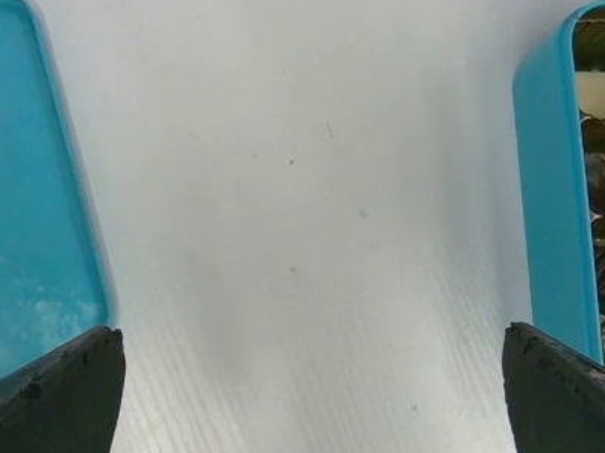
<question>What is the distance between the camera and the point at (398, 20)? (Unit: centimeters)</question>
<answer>33</answer>
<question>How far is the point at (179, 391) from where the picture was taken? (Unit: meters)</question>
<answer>0.30</answer>
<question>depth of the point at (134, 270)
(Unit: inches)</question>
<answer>12</answer>
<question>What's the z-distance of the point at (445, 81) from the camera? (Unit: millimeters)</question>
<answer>329</answer>
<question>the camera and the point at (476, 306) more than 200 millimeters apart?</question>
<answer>yes</answer>
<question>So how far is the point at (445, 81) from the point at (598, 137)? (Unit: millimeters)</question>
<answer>78</answer>
